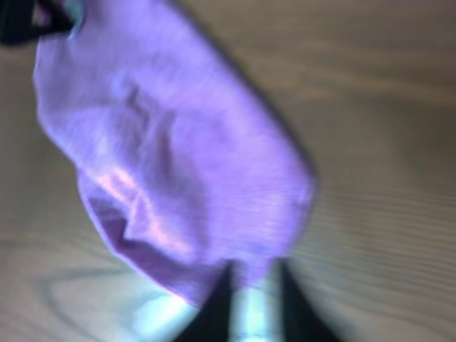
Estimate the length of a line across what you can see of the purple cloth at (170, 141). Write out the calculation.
Real size ≈ 19.0 cm
Endpoints: (89, 213), (240, 80)
Size in pixels = √((240 − 89)² + (213 − 80)²) = 201 px
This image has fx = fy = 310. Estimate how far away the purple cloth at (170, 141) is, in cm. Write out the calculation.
Depth = focal length × real size / size in pixels = 310 × 19.0 / 201 = 29.3 cm
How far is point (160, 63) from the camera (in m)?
0.286
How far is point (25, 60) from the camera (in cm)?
32.9
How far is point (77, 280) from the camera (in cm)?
29.4
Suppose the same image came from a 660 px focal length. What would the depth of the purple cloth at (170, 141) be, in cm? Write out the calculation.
Depth = focal length × real size / size in pixels = 660 × 19.0 / 201 = 62.4 cm
